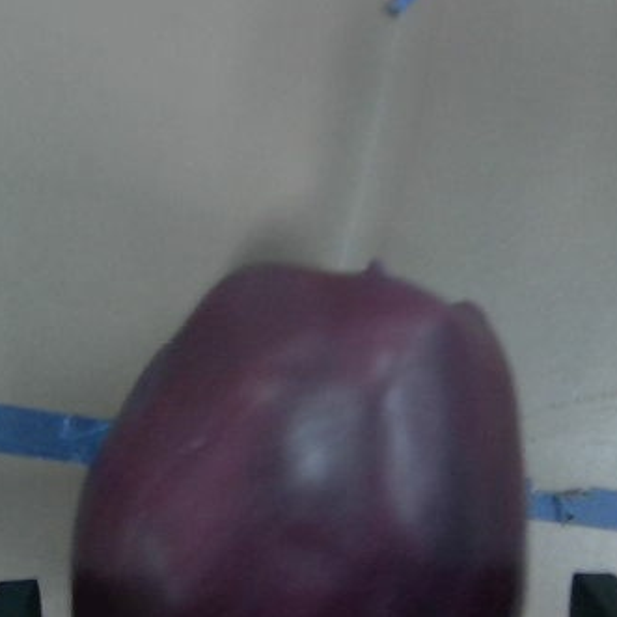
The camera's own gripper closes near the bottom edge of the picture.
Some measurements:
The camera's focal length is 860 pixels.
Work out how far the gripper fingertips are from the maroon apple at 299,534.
18 millimeters.

